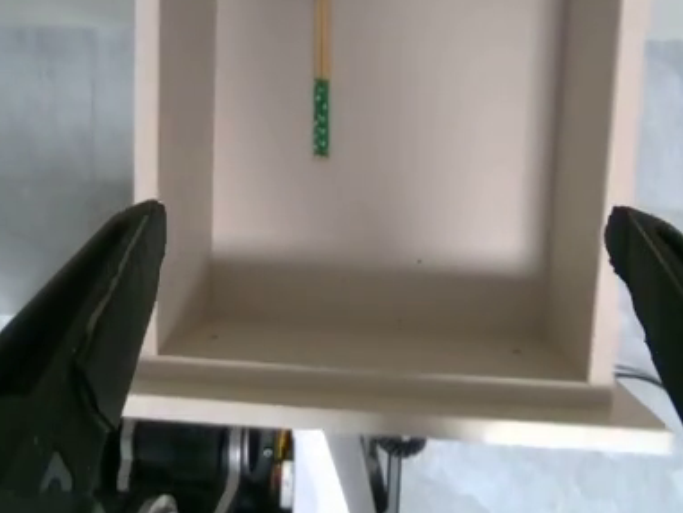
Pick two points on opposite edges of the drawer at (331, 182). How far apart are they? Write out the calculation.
True size ≈ 35.3 cm
Edge pixels: (135, 182), (631, 182)
Size in the image = 631 − 135 = 496 px
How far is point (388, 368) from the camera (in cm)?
43.0
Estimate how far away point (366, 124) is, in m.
0.548
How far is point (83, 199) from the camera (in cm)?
96.5
